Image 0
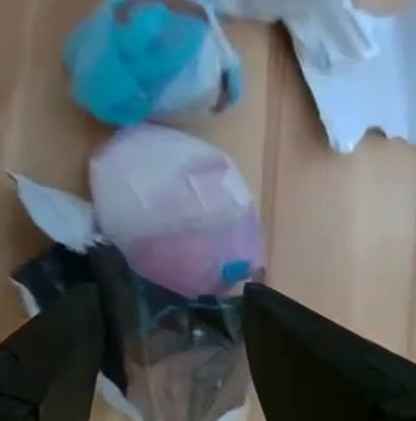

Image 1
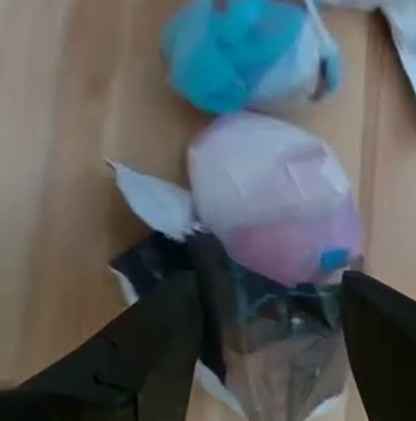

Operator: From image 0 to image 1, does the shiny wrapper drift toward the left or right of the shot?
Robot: Right.
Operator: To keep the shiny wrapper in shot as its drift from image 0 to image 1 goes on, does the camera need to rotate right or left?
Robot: Right.
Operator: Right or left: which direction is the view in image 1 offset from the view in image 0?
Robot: Left.
